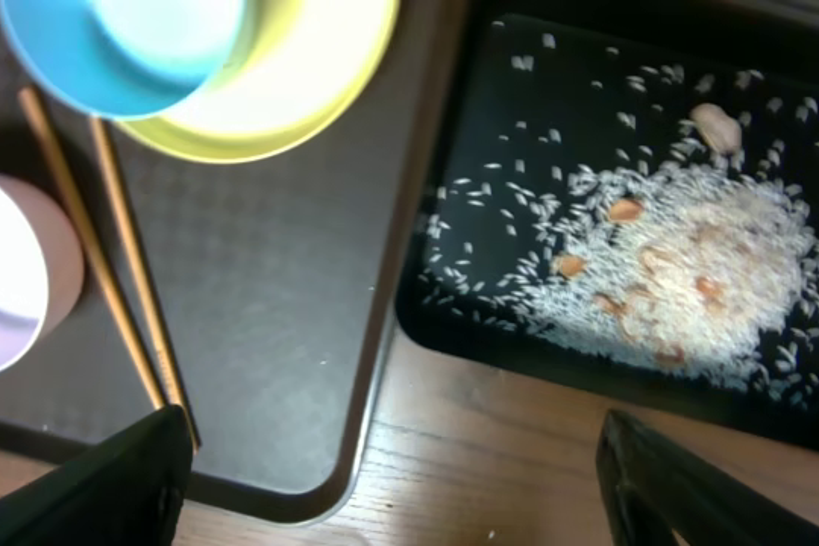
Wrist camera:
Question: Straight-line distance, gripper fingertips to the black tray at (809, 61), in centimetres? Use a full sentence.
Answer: From the end effector fingertips to the black tray at (809, 61) it is 29.5 centimetres.

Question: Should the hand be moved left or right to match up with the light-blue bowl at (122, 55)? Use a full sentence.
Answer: Relative to the gripper, the light-blue bowl at (122, 55) is on the left.

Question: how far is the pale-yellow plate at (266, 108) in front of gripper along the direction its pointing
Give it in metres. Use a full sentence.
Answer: Depth-wise, along the approach, the pale-yellow plate at (266, 108) lies in front of the fingers by 0.212 metres.

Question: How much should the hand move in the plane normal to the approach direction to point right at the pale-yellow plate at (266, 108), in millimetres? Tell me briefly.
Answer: It's 69 millimetres left and 40 millimetres up.

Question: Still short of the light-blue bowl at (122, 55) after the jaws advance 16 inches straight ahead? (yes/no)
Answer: no

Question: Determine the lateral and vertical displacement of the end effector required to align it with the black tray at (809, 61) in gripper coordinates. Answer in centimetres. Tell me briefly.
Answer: You'd move 21.0 centimetres right and 6.5 centimetres up.

